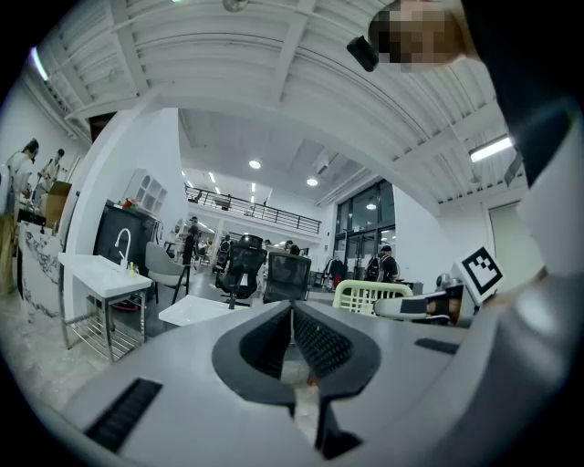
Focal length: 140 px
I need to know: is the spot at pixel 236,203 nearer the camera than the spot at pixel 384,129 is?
no

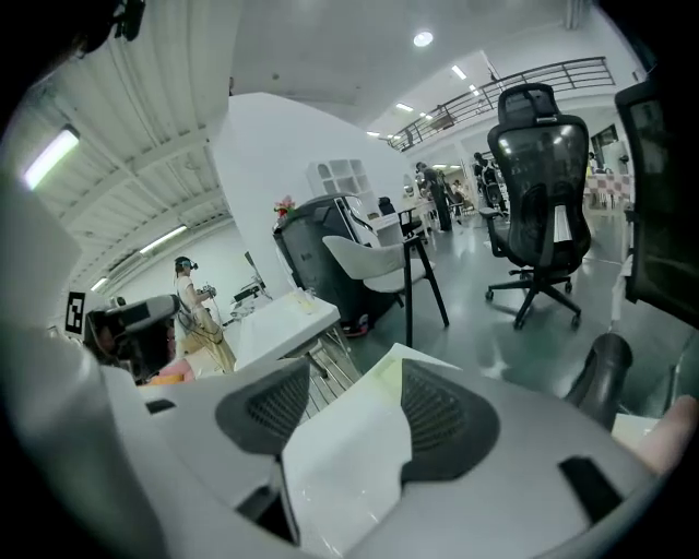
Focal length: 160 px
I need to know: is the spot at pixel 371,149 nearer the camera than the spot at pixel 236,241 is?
yes

